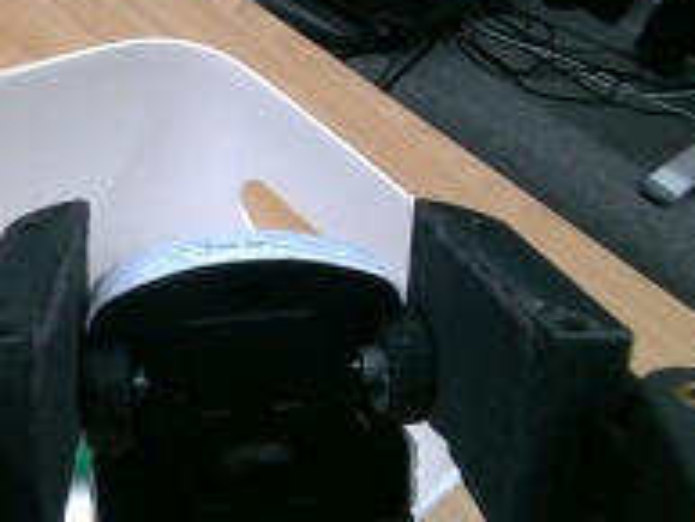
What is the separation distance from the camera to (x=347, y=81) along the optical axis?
553 mm

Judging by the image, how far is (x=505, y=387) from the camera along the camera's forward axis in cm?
8.2

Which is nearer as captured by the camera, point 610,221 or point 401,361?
point 401,361

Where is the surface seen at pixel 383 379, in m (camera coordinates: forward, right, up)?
(0.097, 0.004, -0.014)

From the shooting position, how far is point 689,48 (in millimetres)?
2045

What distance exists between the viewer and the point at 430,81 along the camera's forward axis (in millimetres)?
1795

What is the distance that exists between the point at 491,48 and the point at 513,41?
5.5 cm

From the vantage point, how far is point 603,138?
1807 millimetres

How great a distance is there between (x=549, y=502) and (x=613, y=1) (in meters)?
2.295

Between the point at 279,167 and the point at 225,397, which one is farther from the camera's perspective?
the point at 279,167

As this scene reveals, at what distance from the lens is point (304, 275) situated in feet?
0.310

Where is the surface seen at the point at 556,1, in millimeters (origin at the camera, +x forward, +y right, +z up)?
(2187, 543, 693)

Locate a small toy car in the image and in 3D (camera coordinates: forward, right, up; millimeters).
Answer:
(235, 437), at (96, -14, -21)

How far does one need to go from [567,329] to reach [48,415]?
50 millimetres

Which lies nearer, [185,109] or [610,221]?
[185,109]

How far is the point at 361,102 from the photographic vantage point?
21.26 inches

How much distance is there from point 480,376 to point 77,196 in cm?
24.5

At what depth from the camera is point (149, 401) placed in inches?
3.63
